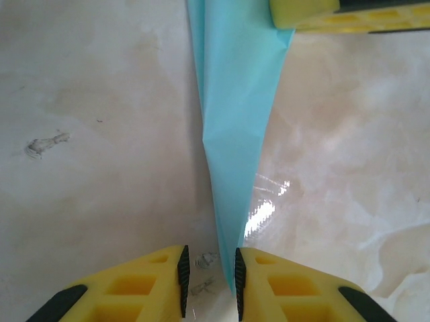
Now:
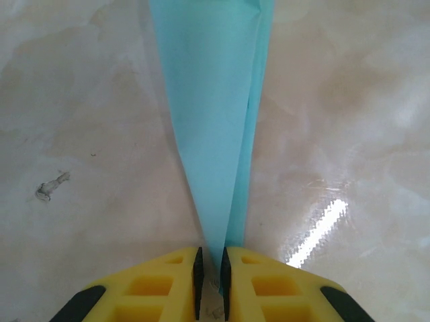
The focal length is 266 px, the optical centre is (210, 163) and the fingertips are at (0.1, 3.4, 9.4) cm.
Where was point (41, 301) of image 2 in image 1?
[12, 266]
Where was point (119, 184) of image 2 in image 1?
[122, 157]
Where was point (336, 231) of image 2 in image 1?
[304, 230]
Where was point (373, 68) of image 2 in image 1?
[355, 101]
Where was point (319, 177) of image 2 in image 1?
[300, 182]
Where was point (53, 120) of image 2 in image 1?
[60, 74]
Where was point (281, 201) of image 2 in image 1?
[267, 198]
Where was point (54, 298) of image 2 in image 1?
[29, 264]
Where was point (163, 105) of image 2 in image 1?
[180, 88]
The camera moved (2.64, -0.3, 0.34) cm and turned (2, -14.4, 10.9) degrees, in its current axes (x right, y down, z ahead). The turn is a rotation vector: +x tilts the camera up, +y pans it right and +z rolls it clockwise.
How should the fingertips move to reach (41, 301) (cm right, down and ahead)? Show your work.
In image 1: (12, 266)
Lens distortion: small
Without the rotation = (12, 266) rotated by (-2, 14.4, -10.9) degrees = (119, 289)
Parallax in x = 119 − 41 = 78 px
Pixels from centre = 119 − 210 = -91 px
Depth = (focal length × move right − pixels from centre × move ahead) / parallax = (266 × 2.64 − (-91) × 0.34) / 78 = (702.24 − (-30.94)) / 78 = 733.18 / 78 = 9.4 cm
Right of the camera ≈ -6.1 cm
Down from the camera ≈ 5.0 cm
From the fingertips = (right, down, depth) − fingertips = (-6.1, 5.0, 9.4) − (0.1, 3.4, 9.4) = (-6.2, 1.6, 0.0) cm
Would the fingertips close on that exact spot? no
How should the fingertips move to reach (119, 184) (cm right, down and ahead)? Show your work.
In image 1: (122, 157)
Lens distortion: small
Without the rotation = (122, 157) rotated by (-2, 14.4, -10.9) degrees = (193, 176)
Parallax in x = 193 − 119 = 74 px
Pixels from centre = 193 − 210 = -17 px
Depth = (focal length × move right − pixels from centre × move ahead) / parallax = (266 × 2.64 − (-17) × 0.34) / 74 = (702.24 − (-5.78)) / 74 = 708.02 / 74 = 9.6 cm
Right of the camera = (x − centre x) × depth / focal length = (119 − 210) × 9.6 / 266 = -3.3 cm
Down from the camera = (y − centre y) × depth / focal length = (184 − 163) × 9.6 / 266 = 0.8 cm
From the fingertips = (right, down, depth) − fingertips = (-3.3, 0.8, 9.6) − (0.1, 3.4, 9.4) = (-3.4, -2.6, 0.2) cm
Would the fingertips close on that exact spot? no
